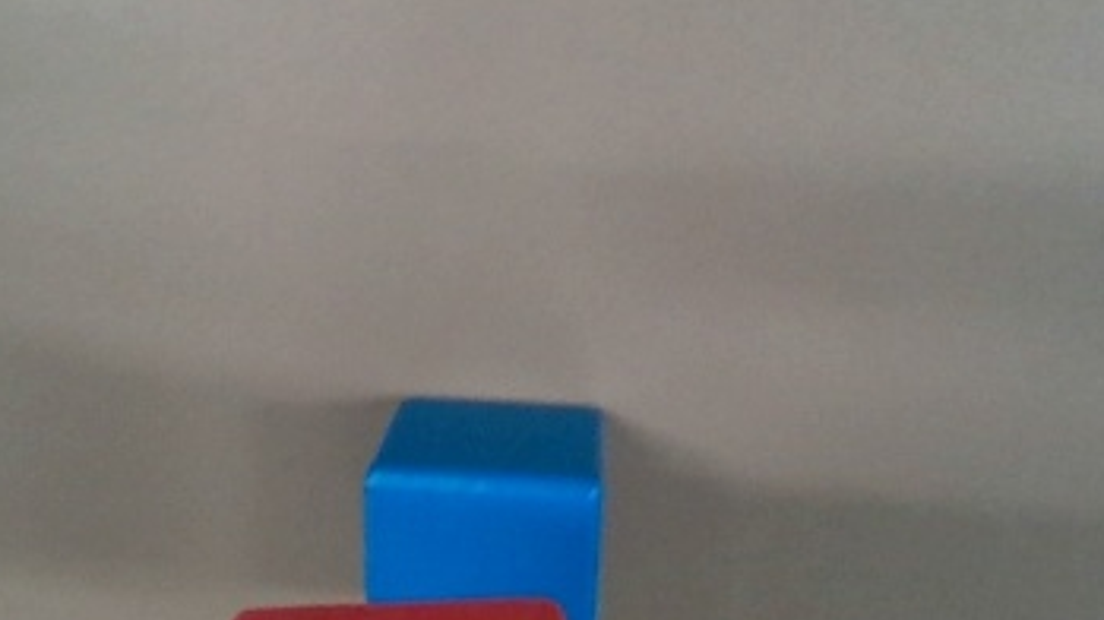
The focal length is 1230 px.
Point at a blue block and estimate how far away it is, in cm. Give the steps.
Pixel: (482, 488)
Edge pixels: (369, 530), (599, 544)
Apparent span = √((599 − 369)² + (544 − 530)²) = 230 px
True span ≈ 4.9 cm
Distance from the camera = focal length × true span ÷ apparent span = 1230 × 4.9 ÷ 230 = 26.2 cm
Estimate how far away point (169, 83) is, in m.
0.288
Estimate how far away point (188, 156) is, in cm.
29.1
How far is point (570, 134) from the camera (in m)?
0.281
